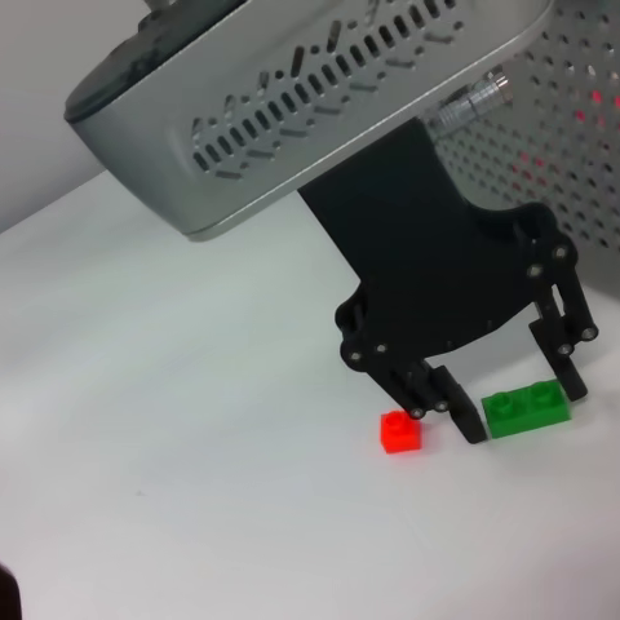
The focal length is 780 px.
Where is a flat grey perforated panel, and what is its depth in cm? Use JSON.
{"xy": [585, 124], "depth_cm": 28.8}
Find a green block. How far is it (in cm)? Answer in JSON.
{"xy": [526, 407], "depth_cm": 32.0}
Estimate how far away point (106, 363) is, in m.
0.50
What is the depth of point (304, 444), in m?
0.37
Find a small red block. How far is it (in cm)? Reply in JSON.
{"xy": [401, 432], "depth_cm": 33.5}
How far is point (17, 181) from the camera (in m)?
0.76
